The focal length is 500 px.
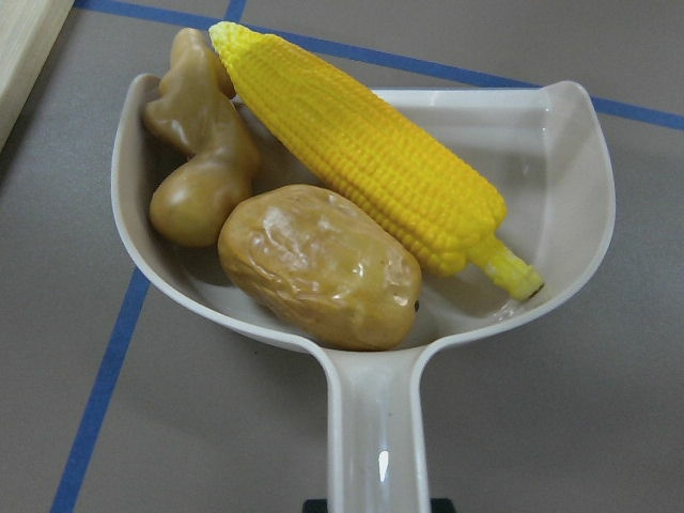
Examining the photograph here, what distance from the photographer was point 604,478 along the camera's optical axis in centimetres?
23.3

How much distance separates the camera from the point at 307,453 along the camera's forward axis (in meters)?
0.232

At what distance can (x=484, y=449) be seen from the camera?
235 mm

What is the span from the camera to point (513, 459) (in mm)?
234

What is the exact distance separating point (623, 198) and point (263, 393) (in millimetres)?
221

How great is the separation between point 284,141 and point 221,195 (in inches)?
1.60

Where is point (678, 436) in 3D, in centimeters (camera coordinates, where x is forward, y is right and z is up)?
(23.9, 16.3, -8.6)

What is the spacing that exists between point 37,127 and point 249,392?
0.191m

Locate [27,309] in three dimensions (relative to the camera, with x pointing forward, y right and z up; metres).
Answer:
(0.248, -0.158, -0.025)

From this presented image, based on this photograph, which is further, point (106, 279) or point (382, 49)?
point (382, 49)

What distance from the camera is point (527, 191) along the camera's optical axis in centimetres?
26.1

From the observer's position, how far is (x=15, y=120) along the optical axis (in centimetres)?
27.7

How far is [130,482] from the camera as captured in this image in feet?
0.743

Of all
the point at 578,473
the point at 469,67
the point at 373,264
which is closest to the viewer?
the point at 373,264

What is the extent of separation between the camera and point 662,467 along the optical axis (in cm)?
23.5

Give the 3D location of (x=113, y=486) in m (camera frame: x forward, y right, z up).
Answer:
(0.226, -0.104, -0.104)

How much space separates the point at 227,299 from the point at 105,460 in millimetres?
92

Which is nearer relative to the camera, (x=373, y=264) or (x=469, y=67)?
(x=373, y=264)

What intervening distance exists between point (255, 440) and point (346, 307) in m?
0.090

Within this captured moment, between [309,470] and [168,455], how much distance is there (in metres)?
0.066

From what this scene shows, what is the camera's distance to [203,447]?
0.761ft

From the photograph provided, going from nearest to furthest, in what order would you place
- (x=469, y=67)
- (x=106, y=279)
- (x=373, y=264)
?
(x=373, y=264) → (x=106, y=279) → (x=469, y=67)

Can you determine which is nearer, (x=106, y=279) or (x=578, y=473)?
(x=578, y=473)
